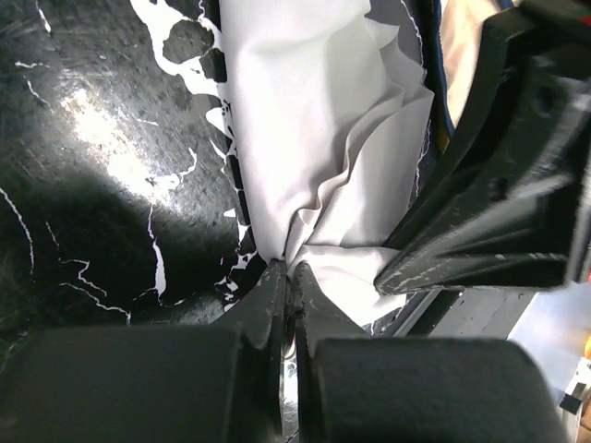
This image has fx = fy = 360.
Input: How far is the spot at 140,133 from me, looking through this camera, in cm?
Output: Roughly 10.8 cm from the viewpoint.
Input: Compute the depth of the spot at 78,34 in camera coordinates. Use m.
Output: 0.093 m, roughly.
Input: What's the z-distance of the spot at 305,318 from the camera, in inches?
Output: Maybe 3.5 in.
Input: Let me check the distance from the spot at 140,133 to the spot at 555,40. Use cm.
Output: The distance is about 12.8 cm.
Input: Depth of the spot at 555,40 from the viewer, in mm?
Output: About 107 mm from the camera.
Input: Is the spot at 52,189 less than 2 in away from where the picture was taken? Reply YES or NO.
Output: NO
